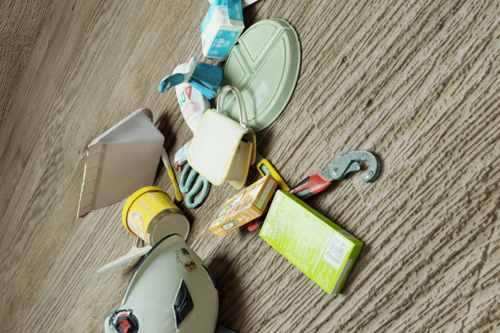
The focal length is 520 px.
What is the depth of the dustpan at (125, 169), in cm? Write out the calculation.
Opposite edges: (148, 109), (77, 217)
True size across the view: about 30.9 cm
Size in the image = sqrt((148 - 77)^2 + (217 - 109)^2) = 129 px
Depth = focal length * true size / size in the image = 520 * 30.9 / 129 = 124.6 cm
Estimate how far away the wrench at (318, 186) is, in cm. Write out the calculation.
Opposite edges: (246, 225), (381, 169)
True size across the view: about 22.8 cm
Size in the image = sqrt((381 - 246)^2 + (225 - 169)^2) = 146 px
Depth = focal length * true size / size in the image = 520 * 22.8 / 146 = 81.2 cm
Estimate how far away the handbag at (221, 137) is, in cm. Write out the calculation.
Opposite edges: (223, 87), (222, 183)
True size across the view: about 18.4 cm
Size in the image = sqrt((223 - 222)^2 + (183 - 87)^2) = 96 px
Depth = focal length * true size / size in the image = 520 * 18.4 / 96 = 99.7 cm
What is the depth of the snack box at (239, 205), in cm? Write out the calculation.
Opposite edges: (208, 228), (278, 183)
True size across the view: about 14.3 cm
Size in the image = sqrt((278 - 208)^2 + (228 - 183)^2) = 83 px
Depth = focal length * true size / size in the image = 520 * 14.3 / 83 = 89.6 cm
